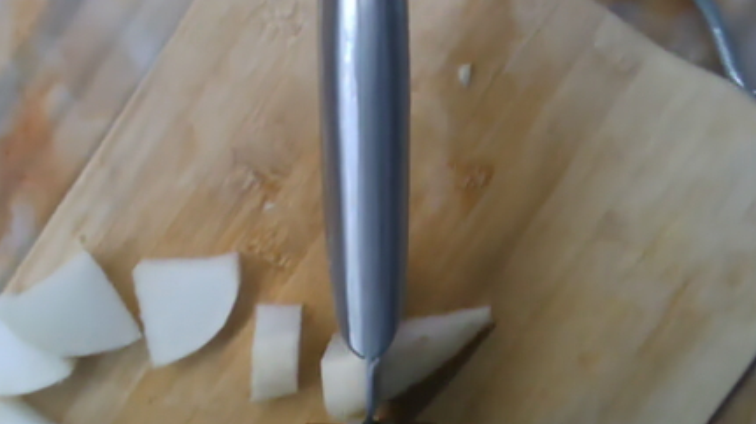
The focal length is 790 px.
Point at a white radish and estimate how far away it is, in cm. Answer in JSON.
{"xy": [185, 300], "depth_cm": 26.9}
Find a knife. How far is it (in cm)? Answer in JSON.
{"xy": [363, 139], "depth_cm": 14.7}
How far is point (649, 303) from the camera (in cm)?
28.7
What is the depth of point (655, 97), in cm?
27.8
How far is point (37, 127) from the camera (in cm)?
28.2
